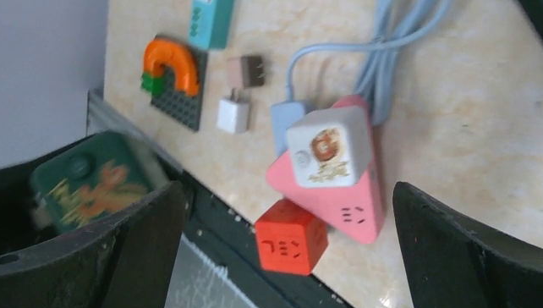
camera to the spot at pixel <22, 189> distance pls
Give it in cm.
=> 23.4 cm.
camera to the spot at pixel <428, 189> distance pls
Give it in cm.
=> 36.0 cm.
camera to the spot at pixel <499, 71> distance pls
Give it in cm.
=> 29.6 cm.
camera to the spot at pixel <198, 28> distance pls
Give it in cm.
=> 50.4 cm.
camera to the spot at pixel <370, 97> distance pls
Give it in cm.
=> 36.3 cm.
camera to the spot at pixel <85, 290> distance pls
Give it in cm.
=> 8.2 cm.
